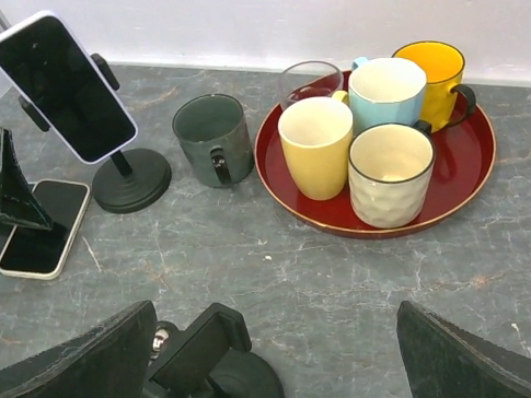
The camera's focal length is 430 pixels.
Want the phone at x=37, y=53 farther from the image centre? Push it from which side, left or right?

right

Would you need to subtract from the black stand at x=130, y=182's x-coordinate to reach the centre's x?

no

